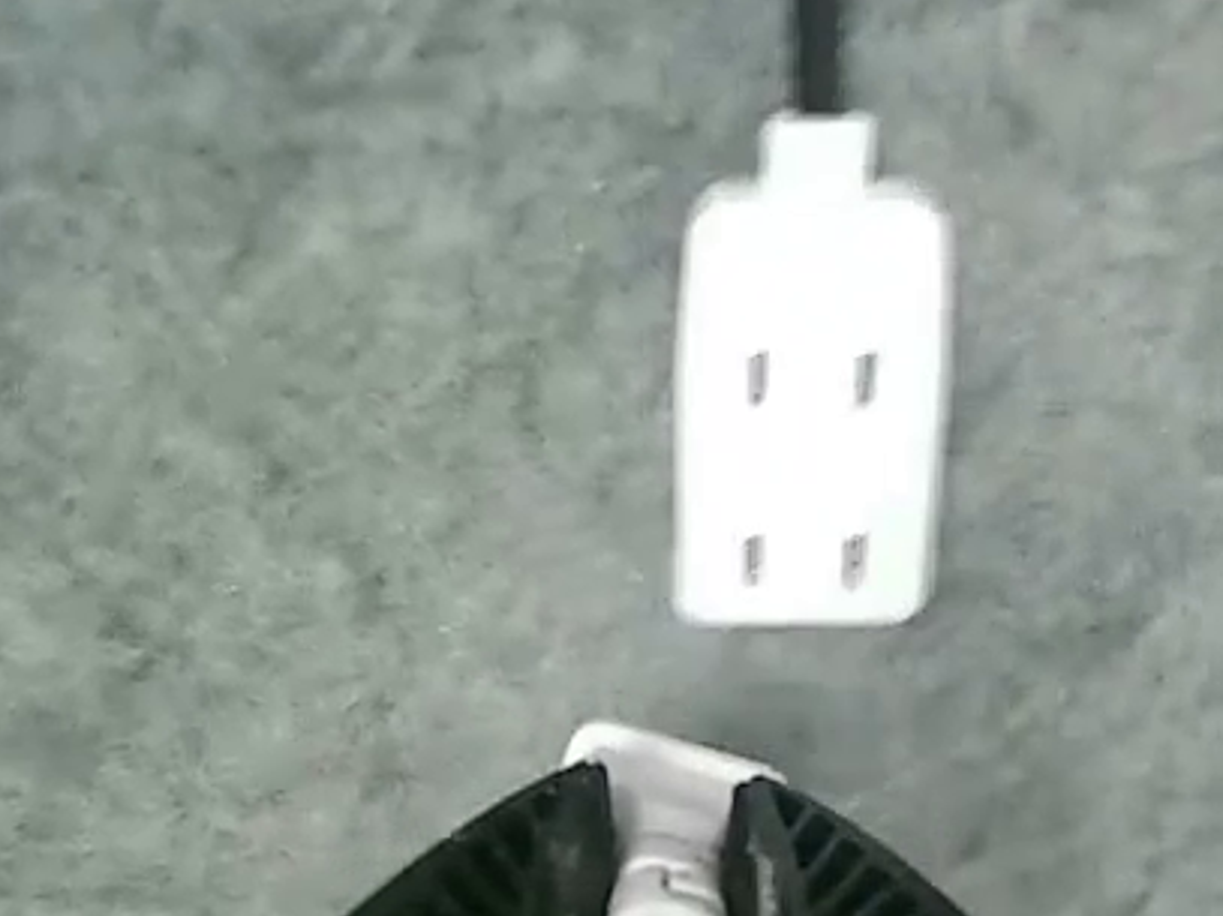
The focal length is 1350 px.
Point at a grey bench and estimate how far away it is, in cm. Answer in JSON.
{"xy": [142, 328], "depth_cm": 15.8}
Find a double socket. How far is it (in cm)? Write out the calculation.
Pixel: (806, 418)
Edges: (812, 115), (812, 623)
Apparent span = 623 - 115 = 508 px
Real span: about 5.7 cm
Depth = focal length * real span / apparent span = 1350 * 5.7 / 508 = 15.1 cm
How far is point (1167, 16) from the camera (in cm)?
15.2
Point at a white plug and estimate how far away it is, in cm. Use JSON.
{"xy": [656, 788], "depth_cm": 14.1}
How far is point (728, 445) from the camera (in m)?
0.15
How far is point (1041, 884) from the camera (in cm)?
20.7
